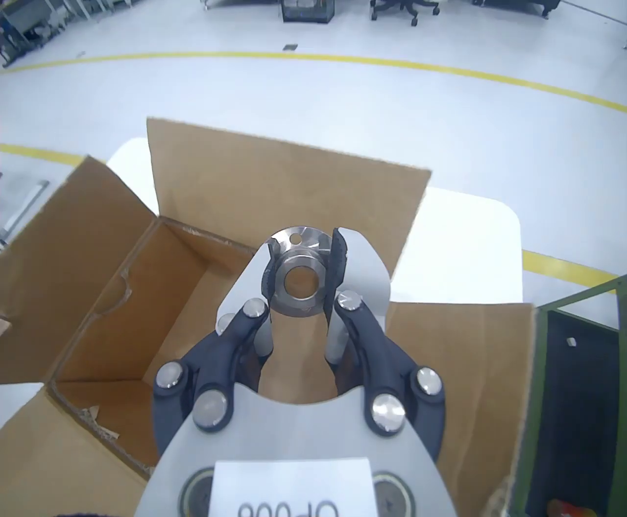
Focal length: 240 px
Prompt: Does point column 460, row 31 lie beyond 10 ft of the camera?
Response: no

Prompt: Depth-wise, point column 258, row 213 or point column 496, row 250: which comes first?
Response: point column 258, row 213

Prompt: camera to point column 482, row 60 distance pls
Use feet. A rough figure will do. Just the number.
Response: 5

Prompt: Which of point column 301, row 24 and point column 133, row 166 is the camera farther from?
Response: point column 301, row 24

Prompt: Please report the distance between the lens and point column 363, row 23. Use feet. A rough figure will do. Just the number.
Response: 7

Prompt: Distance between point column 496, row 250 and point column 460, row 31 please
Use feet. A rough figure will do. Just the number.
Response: 9

